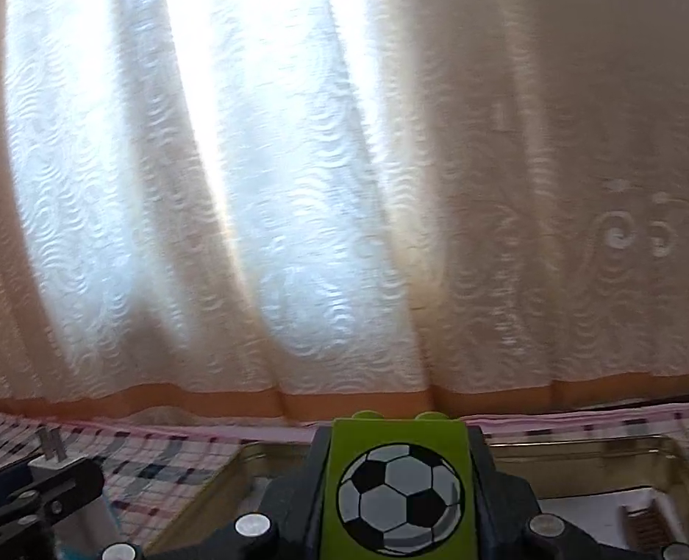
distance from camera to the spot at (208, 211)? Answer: Its depth is about 38.2 centimeters.
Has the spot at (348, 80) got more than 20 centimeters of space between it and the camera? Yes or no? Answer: yes
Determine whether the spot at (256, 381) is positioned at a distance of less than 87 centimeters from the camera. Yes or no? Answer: yes
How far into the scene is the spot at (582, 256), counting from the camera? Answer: That's 31.4 centimeters.
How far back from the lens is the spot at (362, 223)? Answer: 34.5 centimeters or so.
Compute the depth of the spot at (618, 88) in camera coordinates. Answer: The spot at (618, 88) sits about 26.7 centimeters away.
